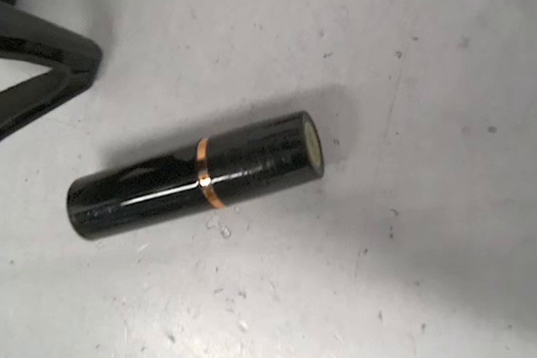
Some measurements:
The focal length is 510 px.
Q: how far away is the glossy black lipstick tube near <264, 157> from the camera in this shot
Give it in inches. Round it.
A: 5in
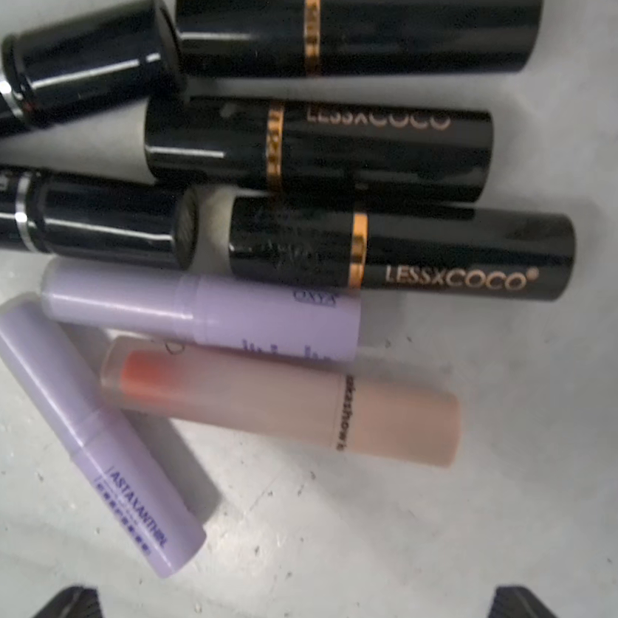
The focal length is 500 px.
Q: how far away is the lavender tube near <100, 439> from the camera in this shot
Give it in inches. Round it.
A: 5in
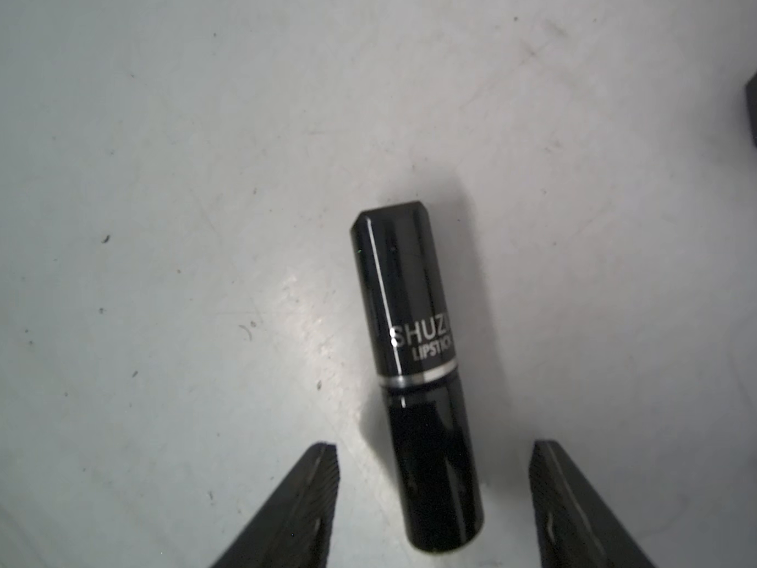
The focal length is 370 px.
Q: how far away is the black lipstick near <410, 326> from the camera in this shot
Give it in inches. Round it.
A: 3in
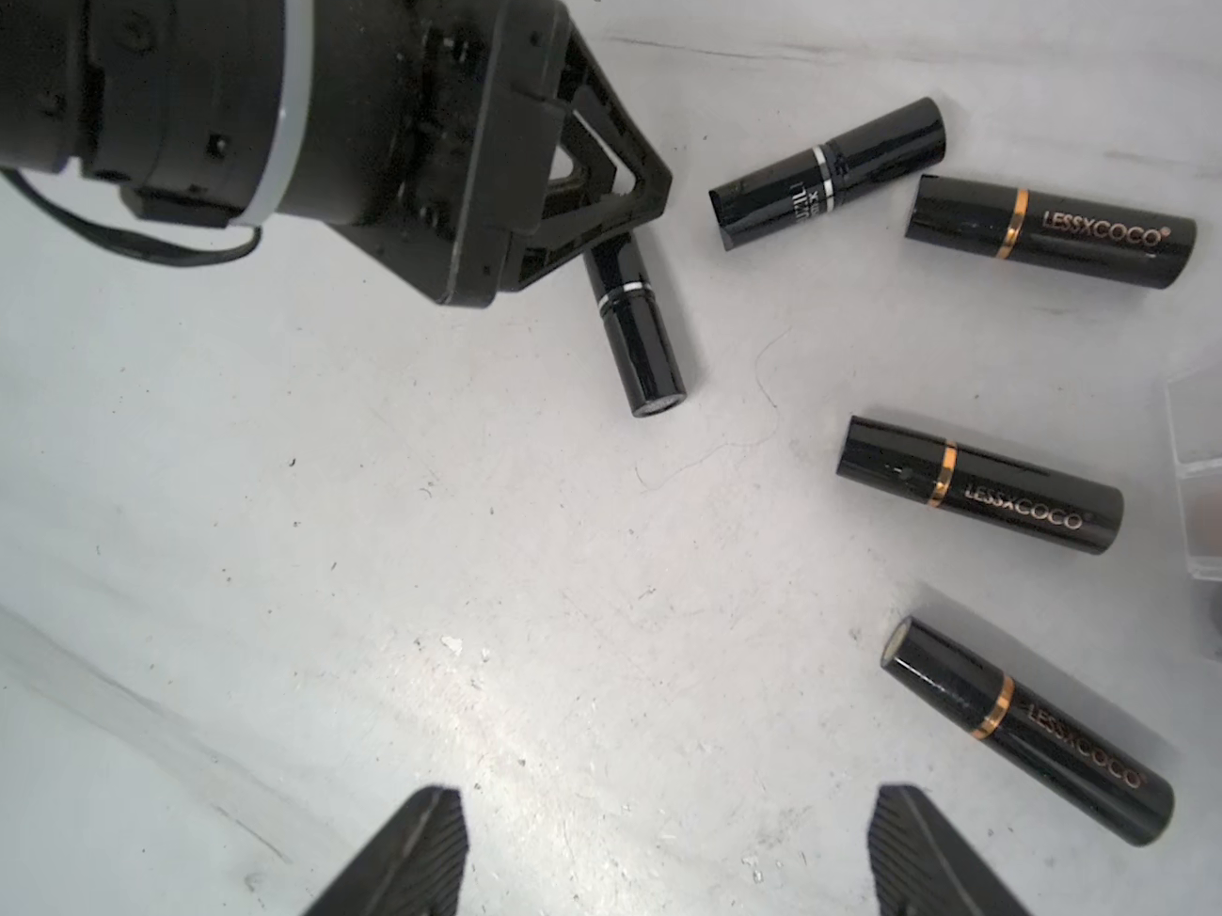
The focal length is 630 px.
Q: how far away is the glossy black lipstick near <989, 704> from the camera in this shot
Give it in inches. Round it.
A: 7in
